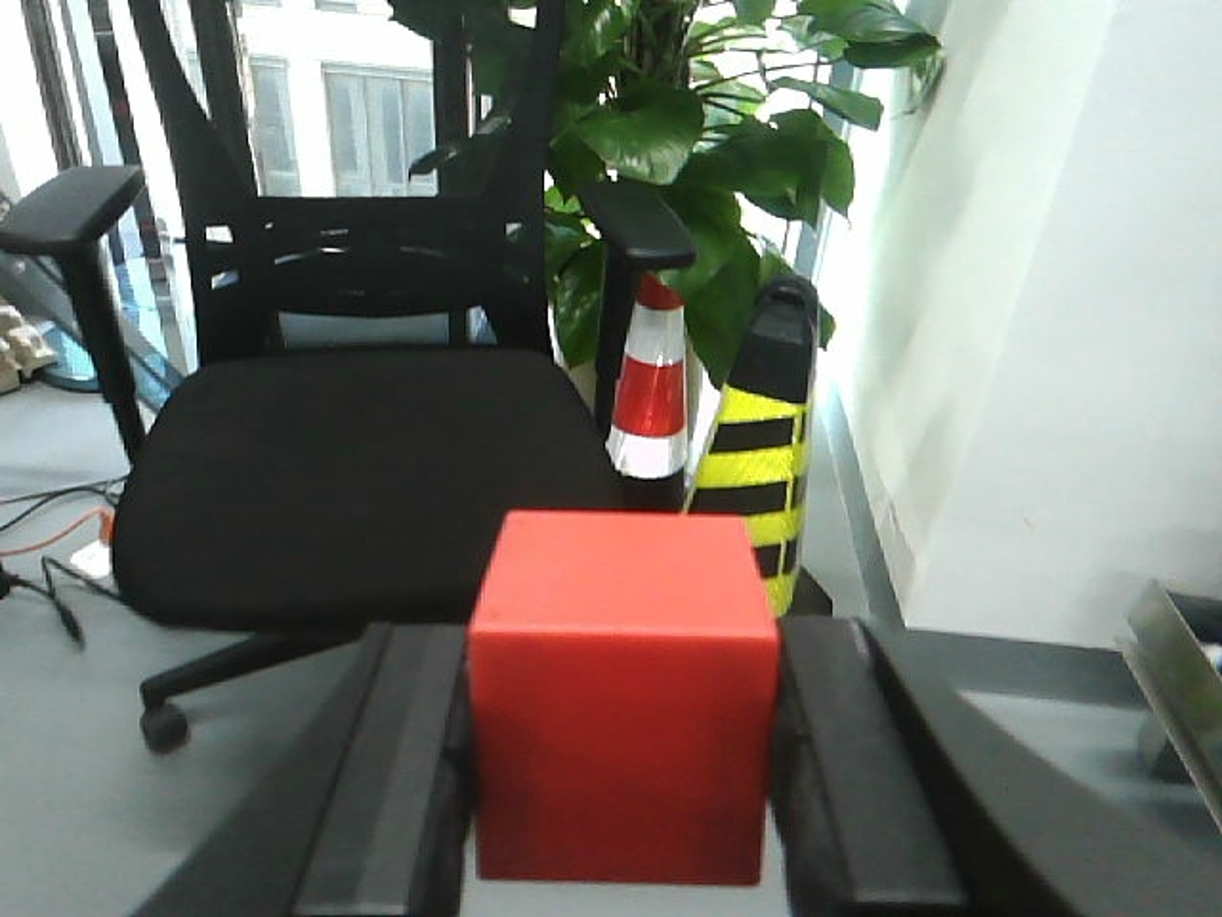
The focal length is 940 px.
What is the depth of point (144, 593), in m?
0.86
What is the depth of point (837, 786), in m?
0.10
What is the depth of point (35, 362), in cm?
198.5
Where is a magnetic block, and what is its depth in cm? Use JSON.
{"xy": [621, 648], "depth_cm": 9.3}
